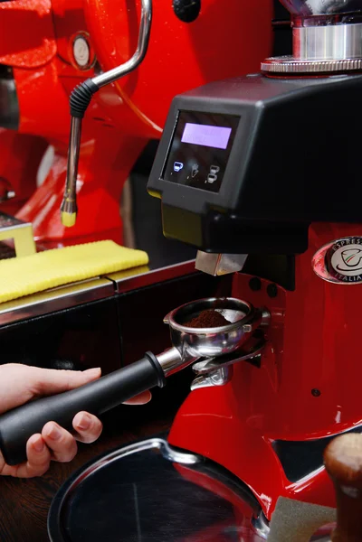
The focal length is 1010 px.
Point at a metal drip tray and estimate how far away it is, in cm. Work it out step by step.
Position in the image: (153, 499)
Opposite edges: (53, 499), (256, 503)
Size in pixels = √((256 − 53)² + (503 − 499)²) = 203 px
Physical size ≈ 19.2 cm
Distance from the camera = focal length × physical size ÷ size in pixels = 1010 × 19.2 ÷ 203 = 95.5 cm
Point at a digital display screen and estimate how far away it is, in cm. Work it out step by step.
Position in the image: (200, 149)
Opposite edges: (185, 184), (217, 113)
Size in pixels = √((217 − 185)² + (184 − 113)²) = 78 px
Physical size ≈ 6.1 cm
Distance from the camera = focal length × physical size ÷ size in pixels = 1010 × 6.1 ÷ 78 = 79.0 cm
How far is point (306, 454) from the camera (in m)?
0.91
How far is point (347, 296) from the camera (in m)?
0.88
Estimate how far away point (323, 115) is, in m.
0.77
